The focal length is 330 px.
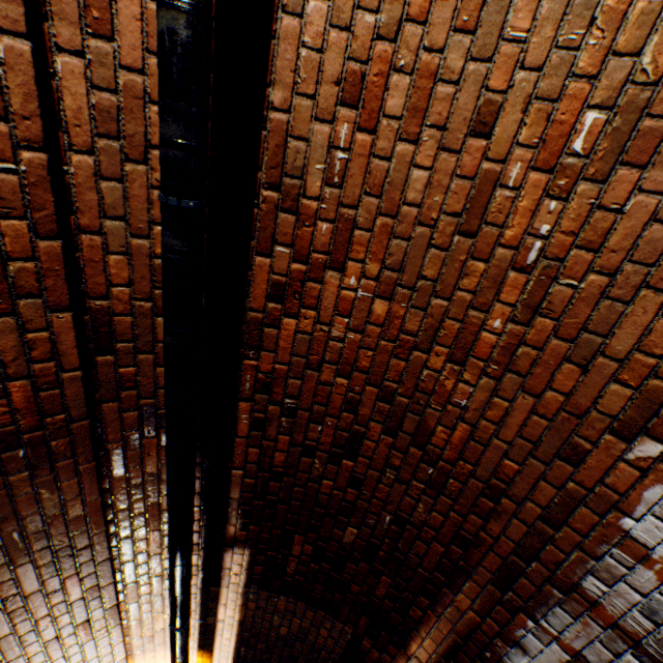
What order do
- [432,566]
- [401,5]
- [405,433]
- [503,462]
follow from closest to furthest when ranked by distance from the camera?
[401,5] → [503,462] → [405,433] → [432,566]

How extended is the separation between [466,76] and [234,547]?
3.48 meters

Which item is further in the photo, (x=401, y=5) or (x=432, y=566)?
(x=432, y=566)

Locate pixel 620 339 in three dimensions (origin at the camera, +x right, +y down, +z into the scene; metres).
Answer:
(1.20, 0.03, 1.38)

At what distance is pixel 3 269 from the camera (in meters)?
1.25

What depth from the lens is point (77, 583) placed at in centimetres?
223

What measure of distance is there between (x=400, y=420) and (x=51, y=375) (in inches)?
71.1

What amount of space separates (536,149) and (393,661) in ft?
12.3

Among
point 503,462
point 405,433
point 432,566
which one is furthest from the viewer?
point 432,566

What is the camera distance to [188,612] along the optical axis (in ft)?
8.04

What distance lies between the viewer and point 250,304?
1787 mm

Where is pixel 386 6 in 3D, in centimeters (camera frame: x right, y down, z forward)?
(21, -122, 125)

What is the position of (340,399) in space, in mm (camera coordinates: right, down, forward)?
(55, 421, 2055)

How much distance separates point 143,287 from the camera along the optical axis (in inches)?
64.1

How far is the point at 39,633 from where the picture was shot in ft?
7.34

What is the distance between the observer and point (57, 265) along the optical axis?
1.35 metres

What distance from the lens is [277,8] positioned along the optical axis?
1.24 m

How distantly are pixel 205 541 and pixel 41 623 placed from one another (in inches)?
41.5

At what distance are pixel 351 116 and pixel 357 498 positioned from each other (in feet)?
7.61

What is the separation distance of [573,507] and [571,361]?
29.6 inches

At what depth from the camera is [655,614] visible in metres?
1.48

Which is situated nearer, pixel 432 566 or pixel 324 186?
pixel 324 186

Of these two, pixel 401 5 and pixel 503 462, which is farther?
pixel 503 462
